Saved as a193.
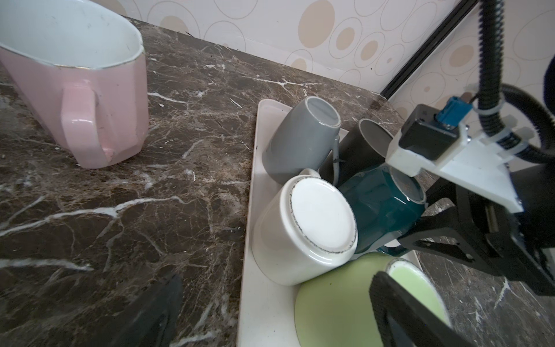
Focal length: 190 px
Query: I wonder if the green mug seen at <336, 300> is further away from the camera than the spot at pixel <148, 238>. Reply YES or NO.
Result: NO.
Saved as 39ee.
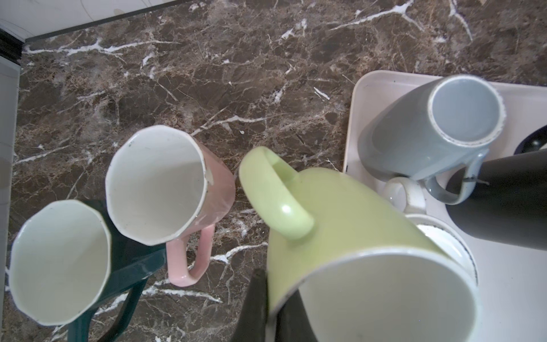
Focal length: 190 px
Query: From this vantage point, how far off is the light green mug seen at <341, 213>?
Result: About 75mm.
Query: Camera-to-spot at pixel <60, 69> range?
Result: About 312mm.
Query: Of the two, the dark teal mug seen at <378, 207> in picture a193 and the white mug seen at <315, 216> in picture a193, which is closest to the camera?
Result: The white mug.
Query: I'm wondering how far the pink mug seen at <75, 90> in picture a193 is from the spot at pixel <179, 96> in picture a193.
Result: About 188mm.
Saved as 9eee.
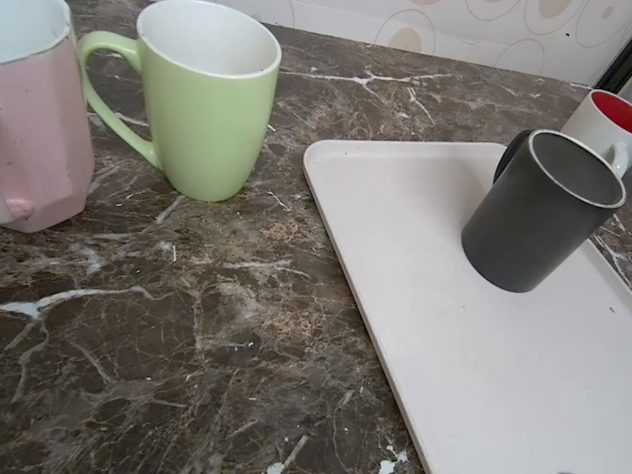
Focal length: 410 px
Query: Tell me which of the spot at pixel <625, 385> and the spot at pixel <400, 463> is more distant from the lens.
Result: The spot at pixel <625, 385>.
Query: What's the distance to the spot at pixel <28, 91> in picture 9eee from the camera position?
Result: About 197mm.
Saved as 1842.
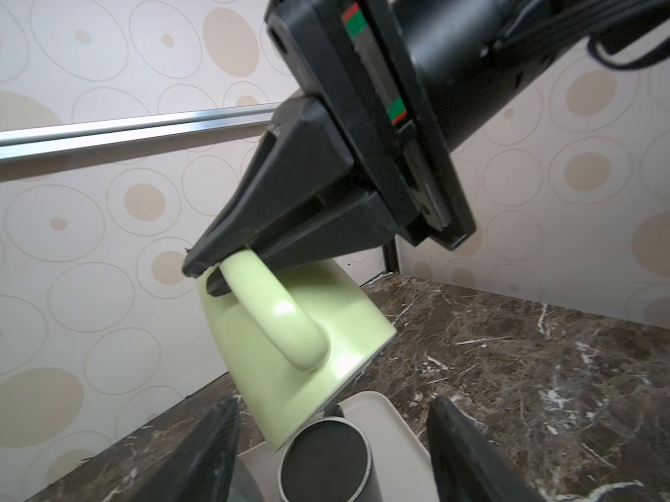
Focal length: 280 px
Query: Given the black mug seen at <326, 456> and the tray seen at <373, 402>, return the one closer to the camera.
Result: The black mug.
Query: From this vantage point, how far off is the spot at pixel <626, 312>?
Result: About 481mm.
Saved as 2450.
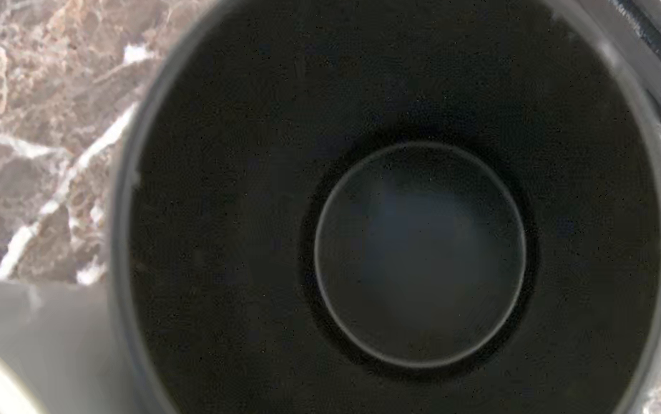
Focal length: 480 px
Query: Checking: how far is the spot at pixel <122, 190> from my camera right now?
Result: About 75mm.
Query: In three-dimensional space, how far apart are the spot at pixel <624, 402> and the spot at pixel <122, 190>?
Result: About 75mm.
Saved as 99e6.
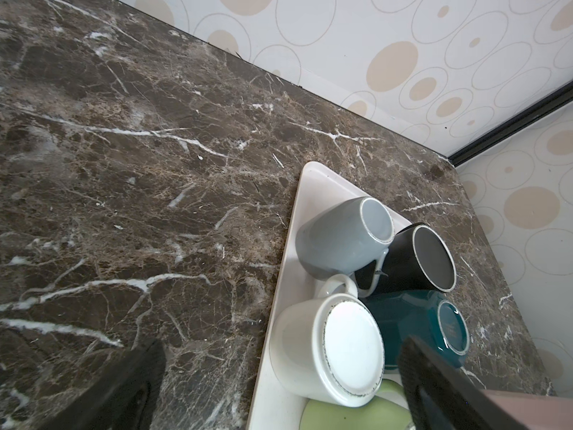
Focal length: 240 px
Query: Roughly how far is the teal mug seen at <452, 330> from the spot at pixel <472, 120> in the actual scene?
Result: About 661mm.
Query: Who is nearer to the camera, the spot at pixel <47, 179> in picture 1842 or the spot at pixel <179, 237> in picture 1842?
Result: The spot at pixel <47, 179> in picture 1842.
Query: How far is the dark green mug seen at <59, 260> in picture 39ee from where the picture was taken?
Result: About 145mm.
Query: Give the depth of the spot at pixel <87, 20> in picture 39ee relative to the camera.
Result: About 340mm.
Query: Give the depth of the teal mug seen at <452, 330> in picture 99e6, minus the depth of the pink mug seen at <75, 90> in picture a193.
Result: 116mm.
